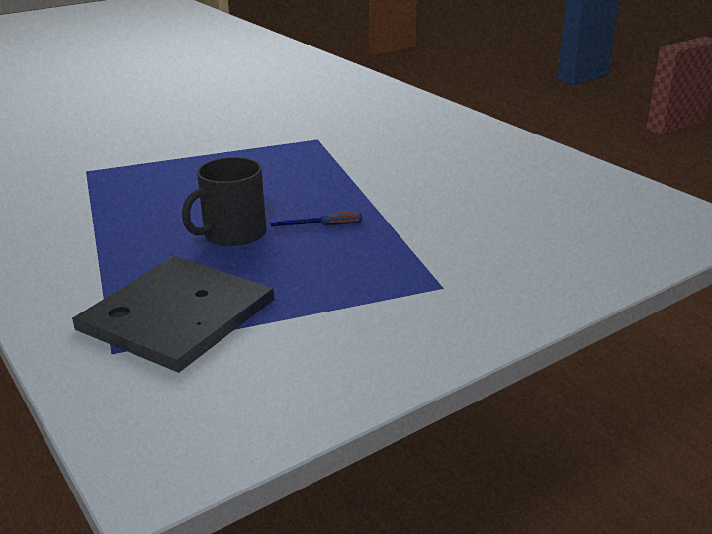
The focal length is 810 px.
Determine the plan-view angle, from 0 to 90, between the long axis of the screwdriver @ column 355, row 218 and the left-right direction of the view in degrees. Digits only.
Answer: 9
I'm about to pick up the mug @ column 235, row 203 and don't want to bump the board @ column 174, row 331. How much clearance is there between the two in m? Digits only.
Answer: 0.040
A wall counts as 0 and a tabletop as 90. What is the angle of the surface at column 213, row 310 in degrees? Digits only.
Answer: 90
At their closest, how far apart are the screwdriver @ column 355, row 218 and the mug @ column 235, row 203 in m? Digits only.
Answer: 0.005
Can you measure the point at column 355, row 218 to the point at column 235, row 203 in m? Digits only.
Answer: 0.161
